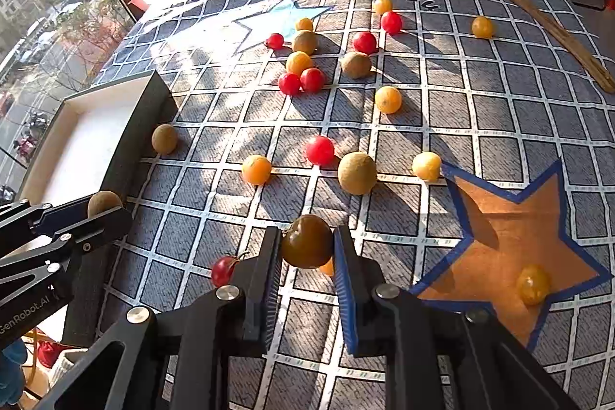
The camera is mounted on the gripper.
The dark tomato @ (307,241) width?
0.8 inches
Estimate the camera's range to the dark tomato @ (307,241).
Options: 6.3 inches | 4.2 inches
4.2 inches
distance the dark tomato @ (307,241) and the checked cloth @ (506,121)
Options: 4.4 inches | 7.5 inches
7.5 inches
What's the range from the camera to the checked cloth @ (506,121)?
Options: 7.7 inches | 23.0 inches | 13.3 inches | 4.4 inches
7.7 inches
